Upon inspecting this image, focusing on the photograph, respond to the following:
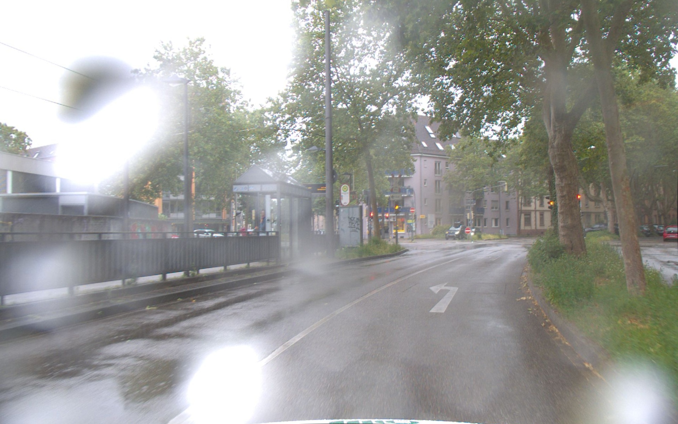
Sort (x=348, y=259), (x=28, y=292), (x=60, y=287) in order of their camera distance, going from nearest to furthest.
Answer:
(x=28, y=292) < (x=60, y=287) < (x=348, y=259)

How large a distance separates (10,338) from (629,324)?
733cm

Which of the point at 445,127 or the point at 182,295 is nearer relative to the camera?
the point at 182,295

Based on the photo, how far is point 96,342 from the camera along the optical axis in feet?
32.6

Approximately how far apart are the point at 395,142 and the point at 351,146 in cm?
286

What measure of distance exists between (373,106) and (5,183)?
20.2m

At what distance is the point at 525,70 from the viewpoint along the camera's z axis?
1351cm

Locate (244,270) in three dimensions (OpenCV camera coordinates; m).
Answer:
(-2.75, 1.62, 15.75)

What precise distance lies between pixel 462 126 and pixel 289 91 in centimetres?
1354

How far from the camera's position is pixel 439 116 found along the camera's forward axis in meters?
25.6

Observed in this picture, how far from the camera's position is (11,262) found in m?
8.23

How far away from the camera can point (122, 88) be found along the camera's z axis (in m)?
59.5

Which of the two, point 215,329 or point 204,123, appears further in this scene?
point 204,123

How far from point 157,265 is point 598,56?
9046 millimetres

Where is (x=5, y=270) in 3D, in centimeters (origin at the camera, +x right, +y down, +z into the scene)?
(-483, 83, 811)

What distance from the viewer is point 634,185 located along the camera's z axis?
8.48 meters

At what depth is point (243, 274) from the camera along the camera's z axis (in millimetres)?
15153

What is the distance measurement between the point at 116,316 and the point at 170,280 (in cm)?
310

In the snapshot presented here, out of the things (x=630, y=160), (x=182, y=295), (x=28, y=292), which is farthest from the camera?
(x=182, y=295)

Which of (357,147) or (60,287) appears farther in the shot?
(357,147)

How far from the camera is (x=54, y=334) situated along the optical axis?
7.45 meters

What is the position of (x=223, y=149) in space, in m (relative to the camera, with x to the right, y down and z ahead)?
(-10.21, -4.77, 48.13)

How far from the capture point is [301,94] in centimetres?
3016
